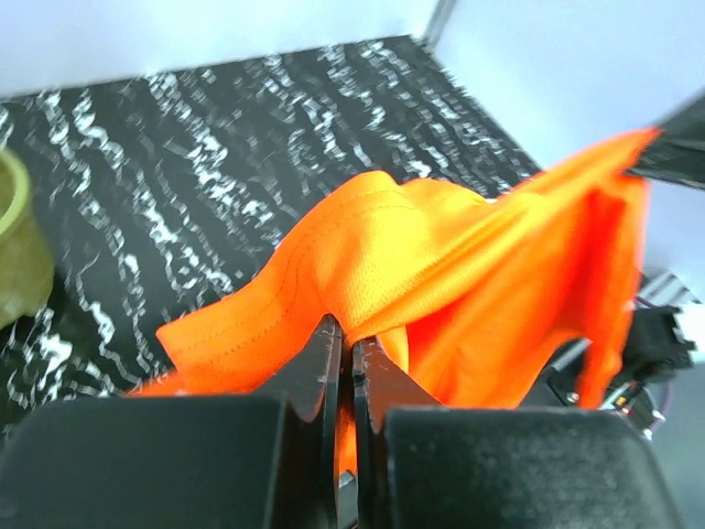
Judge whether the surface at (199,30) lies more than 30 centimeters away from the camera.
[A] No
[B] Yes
[B] Yes
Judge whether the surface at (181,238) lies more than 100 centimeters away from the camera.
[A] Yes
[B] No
[B] No
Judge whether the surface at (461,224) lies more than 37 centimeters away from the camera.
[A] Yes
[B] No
[B] No
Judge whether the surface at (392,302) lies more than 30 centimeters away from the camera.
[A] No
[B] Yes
[A] No
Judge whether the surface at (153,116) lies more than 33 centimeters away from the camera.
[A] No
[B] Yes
[B] Yes
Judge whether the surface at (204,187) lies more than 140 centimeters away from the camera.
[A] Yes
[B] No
[B] No
